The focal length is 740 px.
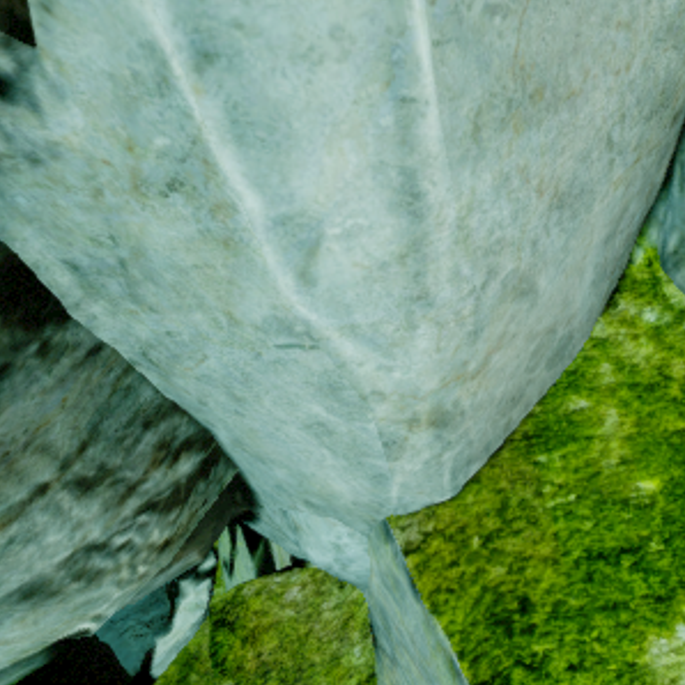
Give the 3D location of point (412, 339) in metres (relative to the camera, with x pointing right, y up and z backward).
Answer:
(0.12, 0.00, -1.15)

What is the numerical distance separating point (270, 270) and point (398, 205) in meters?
0.20

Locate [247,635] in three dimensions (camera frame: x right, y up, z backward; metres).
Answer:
(-0.31, -1.05, -2.71)

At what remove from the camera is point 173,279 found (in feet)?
3.86

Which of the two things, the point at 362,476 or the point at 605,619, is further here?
the point at 362,476

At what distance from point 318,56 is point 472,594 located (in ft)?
3.37

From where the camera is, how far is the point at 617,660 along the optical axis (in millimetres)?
1233

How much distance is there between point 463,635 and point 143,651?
8610mm

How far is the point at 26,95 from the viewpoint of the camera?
0.98 m

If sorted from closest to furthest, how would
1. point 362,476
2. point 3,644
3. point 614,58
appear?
point 614,58 < point 362,476 < point 3,644

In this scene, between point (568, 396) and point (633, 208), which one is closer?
point (633, 208)

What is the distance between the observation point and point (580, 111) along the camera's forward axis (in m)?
1.15

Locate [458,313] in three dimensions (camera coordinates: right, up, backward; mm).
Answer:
(193, 45, -1163)

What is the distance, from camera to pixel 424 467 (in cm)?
143

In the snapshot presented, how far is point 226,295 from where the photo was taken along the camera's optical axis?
3.77 ft

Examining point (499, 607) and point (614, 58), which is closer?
point (614, 58)

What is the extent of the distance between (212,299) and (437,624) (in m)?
0.76

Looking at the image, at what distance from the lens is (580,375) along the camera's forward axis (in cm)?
169

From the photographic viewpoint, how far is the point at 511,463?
1.59m

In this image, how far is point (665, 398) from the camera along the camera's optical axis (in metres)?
1.57

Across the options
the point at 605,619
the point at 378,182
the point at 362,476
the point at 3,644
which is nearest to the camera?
the point at 378,182

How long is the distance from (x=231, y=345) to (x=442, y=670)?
77 centimetres

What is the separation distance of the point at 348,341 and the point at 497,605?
62cm
